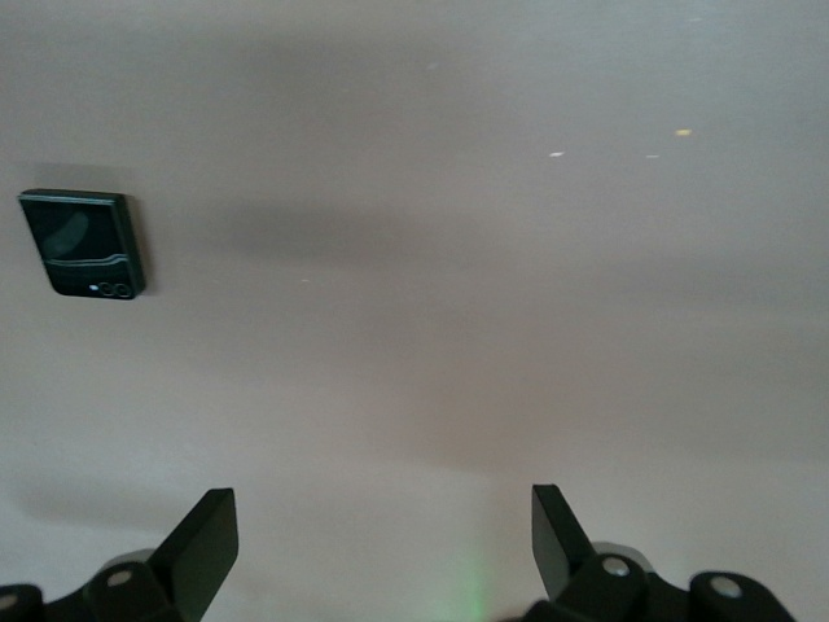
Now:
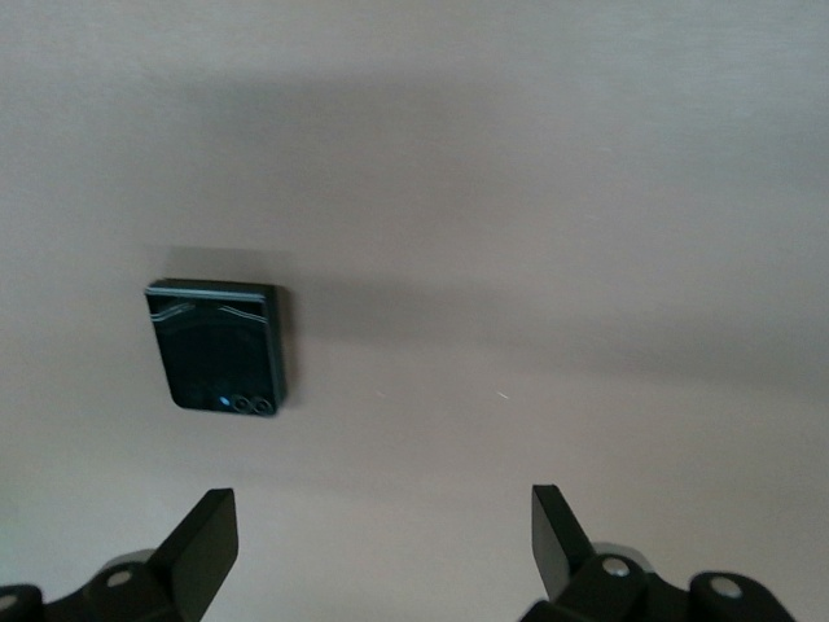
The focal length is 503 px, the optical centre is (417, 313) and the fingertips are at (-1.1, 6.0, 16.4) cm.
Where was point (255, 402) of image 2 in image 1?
[117, 287]
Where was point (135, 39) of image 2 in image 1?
out of view
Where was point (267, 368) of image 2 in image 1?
[122, 259]
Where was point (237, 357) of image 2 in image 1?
[98, 250]
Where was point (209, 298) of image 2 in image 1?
[70, 203]
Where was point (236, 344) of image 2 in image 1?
[97, 240]
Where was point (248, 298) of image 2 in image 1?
[100, 203]
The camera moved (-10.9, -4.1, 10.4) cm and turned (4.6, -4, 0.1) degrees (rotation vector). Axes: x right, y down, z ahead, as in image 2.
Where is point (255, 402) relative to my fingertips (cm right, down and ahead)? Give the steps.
Match in image 1: (117, 287)
Lens distortion: small
With the camera's turn undone = (117, 287) rotated by (-4.6, 4, -0.1) degrees = (163, 328)
Disparity in x = 163 - 255 = -92 px
Pixels from centre = 163 - 417 = -254 px
Depth = (focal length * move right - pixels from centre * move ahead) / disparity = (503 * (-10.9) - (-254) * 10.4) / (-92) = (-5482.7 - (-2641.6)) / (-92) = -2841.1 / (-92) = 30.9 cm
Right of the camera = (x - centre x) * depth / focal length = (255 - 417) * 30.9 / 503 = -10.0 cm
Down from the camera = (y - centre y) * depth / focal length = (402 - 313) * 30.9 / 503 = 5.5 cm
Offset = (right, down, depth) - fingertips = (-10.0, 5.5, 30.9) - (-1.1, 6.0, 16.4) = (-8.9, -0.5, 14.5) cm
Between the fingers? no
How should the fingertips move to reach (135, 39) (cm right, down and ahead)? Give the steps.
Match in image 1: out of view, so can't triangulate
Depth by eye: about 23.5 cm
Right of the camera: about -13.4 cm
Down from the camera: about -13.0 cm
Offset = (right, down, depth) - fingertips = (-13.4, -13.0, 23.5) - (-1.1, 6.0, 16.4) = (-12.3, -19.0, 7.1) cm
Between the fingers? no
